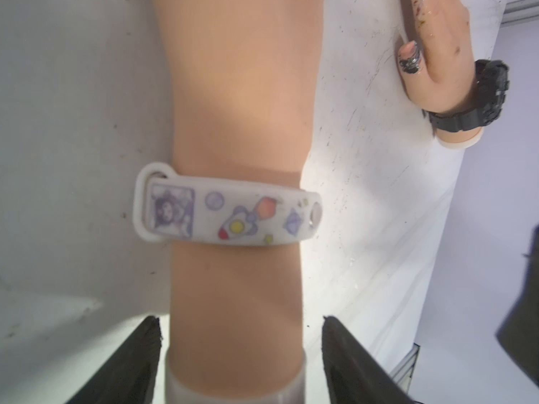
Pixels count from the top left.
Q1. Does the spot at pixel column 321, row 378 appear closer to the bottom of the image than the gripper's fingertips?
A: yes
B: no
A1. A

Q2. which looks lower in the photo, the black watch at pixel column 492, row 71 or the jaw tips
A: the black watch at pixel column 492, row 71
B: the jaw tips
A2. B

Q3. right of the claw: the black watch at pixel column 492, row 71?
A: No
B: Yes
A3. B

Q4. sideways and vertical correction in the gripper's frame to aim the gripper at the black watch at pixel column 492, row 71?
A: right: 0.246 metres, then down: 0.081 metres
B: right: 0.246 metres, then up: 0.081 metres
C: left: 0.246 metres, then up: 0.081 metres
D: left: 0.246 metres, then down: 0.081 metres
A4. B

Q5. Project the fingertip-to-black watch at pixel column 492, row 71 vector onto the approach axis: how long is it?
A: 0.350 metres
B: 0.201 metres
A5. B

